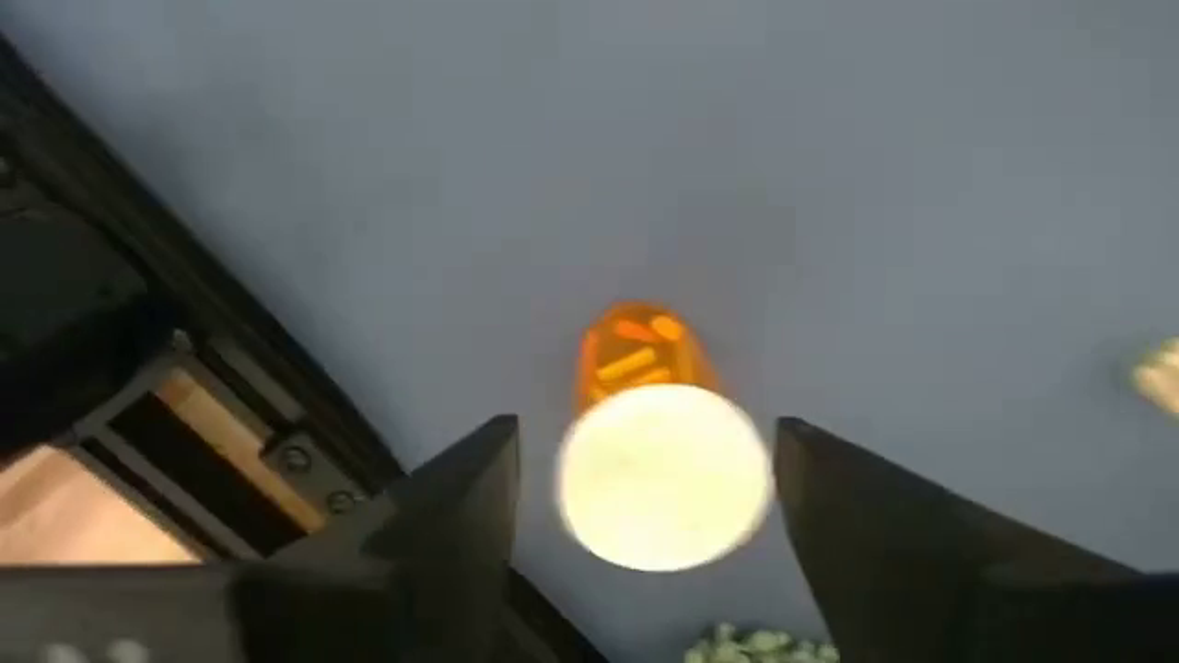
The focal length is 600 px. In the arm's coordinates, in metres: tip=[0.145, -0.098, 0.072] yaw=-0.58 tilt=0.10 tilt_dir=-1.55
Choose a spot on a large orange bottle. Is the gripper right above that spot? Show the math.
Large orange bottle: pixel (649, 442)
Going straight down, the gripper lands at: (641, 403)
Error right in the picture ≈ 0.002 m
Error up in the picture ≈ -0.008 m
Picture right, in the arm's axes = (cos(yaw), sin(yaw)) = (cos(-0.58), sin(-0.58)) = (0.836, -0.548)
Picture up, in the arm's axes = (-sin(yaw), cos(yaw)) = (0.548, 0.836)
Move = error right × picture right + error up × picture up = 0.002 × (0.836, -0.548) + (-0.008) × (0.548, 0.836) = (-0.003, -0.008) m
Target = tip + move = (0.145, -0.098) + (-0.003, -0.008) = (0.142, -0.106) m
Length of the move = √((-0.003)² + (-0.008)²) = 0.009 m
Lined up (within 0.02 m)? 0.009 < 0.02, so yes
